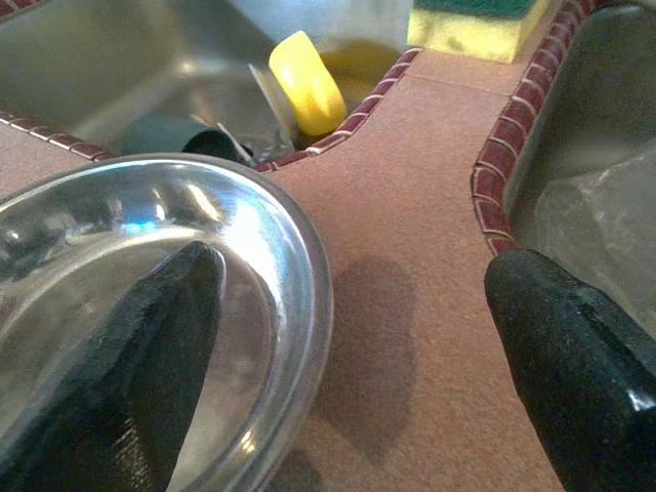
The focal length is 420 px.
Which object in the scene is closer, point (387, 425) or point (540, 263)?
point (540, 263)

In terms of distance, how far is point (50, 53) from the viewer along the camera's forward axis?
43.2 cm

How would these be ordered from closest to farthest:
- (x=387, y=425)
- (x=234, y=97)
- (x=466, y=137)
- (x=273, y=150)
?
(x=387, y=425) < (x=466, y=137) < (x=273, y=150) < (x=234, y=97)

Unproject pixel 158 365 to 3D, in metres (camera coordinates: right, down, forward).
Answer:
(-0.026, 0.019, 0.065)

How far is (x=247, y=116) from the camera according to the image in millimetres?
519

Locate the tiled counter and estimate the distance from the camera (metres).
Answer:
(409, 206), 0.176 metres

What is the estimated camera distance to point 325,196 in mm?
186

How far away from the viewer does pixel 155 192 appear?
6.66 inches

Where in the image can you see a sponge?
[477, 28]

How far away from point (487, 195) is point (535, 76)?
0.350ft

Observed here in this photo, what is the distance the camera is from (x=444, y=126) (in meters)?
0.21

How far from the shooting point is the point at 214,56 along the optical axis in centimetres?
54.7

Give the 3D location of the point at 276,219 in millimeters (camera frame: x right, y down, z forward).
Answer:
(-18, -8, 146)

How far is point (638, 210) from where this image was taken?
29.0 centimetres

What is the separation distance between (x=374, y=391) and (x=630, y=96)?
343mm

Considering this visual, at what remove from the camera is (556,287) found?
7.6 cm

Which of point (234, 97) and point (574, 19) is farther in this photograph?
point (234, 97)

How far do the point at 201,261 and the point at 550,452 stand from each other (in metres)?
0.08

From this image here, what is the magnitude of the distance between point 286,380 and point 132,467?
50mm

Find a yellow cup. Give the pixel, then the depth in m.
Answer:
(304, 82), 0.400 m

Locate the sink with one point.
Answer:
(104, 62)
